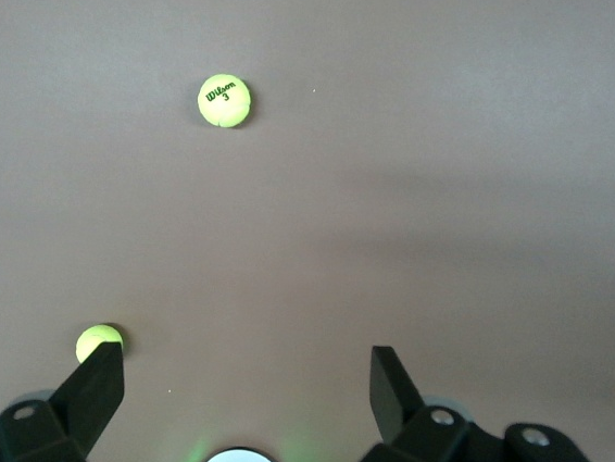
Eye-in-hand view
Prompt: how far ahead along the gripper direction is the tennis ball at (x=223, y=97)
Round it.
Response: 39 cm

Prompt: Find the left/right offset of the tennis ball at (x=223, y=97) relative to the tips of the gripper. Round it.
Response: Left by 6 cm

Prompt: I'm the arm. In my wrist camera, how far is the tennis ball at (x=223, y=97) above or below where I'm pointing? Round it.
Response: Up by 17 cm

